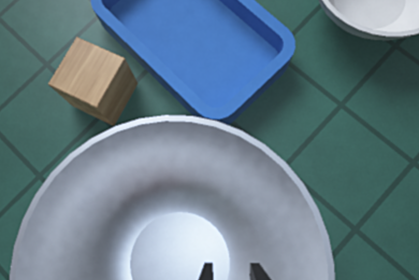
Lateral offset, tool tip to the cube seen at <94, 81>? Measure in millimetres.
Something like 77 millimetres left.
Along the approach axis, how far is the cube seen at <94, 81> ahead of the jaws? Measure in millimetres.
Close to 102 millimetres.
